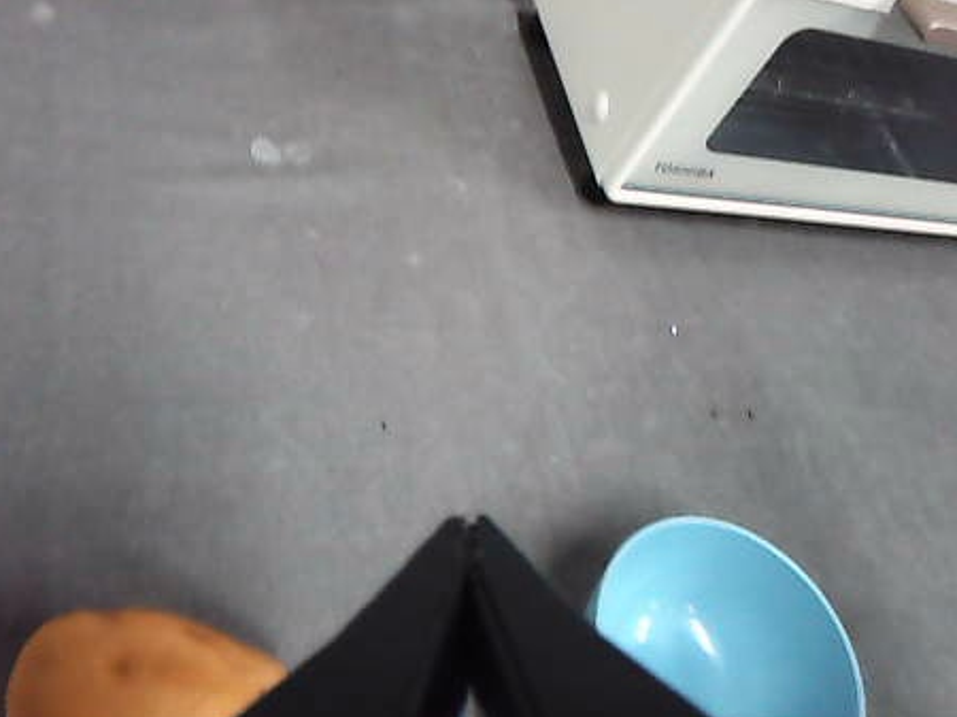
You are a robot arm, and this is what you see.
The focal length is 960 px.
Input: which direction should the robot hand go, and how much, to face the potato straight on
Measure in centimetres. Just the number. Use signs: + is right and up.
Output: [-10.2, -12.2]
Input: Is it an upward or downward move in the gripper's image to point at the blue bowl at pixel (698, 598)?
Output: down
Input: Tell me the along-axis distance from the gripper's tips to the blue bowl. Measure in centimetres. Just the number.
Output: 26.1
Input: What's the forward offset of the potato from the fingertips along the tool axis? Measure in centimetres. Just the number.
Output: 13.6
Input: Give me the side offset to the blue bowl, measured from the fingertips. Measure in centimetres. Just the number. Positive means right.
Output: 10.2
